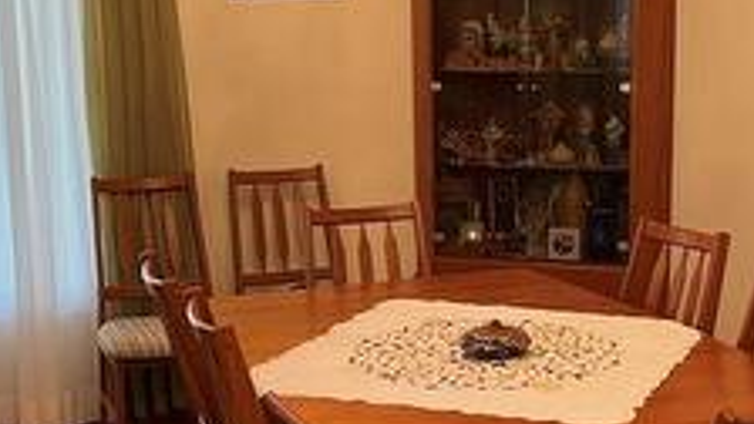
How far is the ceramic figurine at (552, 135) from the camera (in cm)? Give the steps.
Edges: (550, 99), (552, 163)
True size ≈ 23.7 cm
Size in pixels = sqrt((552 - 550)^2 + (163 - 99)^2) = 64 px
Focal length ≈ 1210 px
Distance = focal length * true size / size in pixels = 1210 * 23.7 / 64 = 448.1 cm
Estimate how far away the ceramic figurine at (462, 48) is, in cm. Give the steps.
Edges: (465, 20), (465, 70)
True size ≈ 18.4 cm
Size in pixels = 70 - 20 = 50 px
Distance = focal length * true size / size in pixels = 1210 * 18.4 / 50 = 445.3 cm
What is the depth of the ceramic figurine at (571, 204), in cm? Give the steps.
Edges: (570, 175), (570, 228)
True size ≈ 19.3 cm
Size in pixels = 228 - 175 = 53 px
Distance = focal length * true size / size in pixels = 1210 * 19.3 / 53 = 440.6 cm
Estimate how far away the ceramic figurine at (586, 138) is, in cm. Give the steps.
Edges: (584, 103), (589, 166)
True size ≈ 23.0 cm
Size in pixels = sqrt((589 - 584)^2 + (166 - 103)^2) = 63 px
Distance = focal length * true size / size in pixels = 1210 * 23.0 / 63 = 441.7 cm
